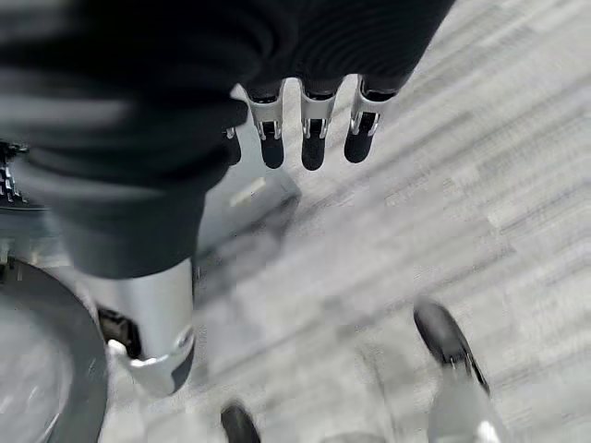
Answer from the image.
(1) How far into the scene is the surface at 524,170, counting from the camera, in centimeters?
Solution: 56.3
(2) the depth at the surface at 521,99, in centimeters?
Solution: 59.6
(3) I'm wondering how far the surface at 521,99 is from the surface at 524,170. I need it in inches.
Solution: 6.2
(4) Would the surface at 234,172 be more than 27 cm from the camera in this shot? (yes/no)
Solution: Yes.
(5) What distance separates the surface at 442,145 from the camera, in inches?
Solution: 24.7
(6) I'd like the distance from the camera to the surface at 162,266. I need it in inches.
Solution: 2.7
